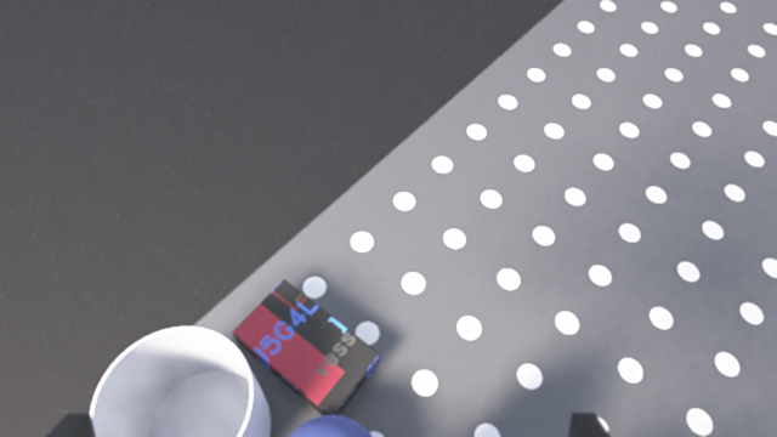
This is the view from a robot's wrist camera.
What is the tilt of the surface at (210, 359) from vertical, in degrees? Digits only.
1
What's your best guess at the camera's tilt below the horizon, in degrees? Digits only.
58
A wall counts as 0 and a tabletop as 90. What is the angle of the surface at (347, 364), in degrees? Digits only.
90
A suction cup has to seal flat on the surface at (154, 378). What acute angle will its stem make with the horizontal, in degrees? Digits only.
1
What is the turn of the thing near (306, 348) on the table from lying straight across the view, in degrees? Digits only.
37
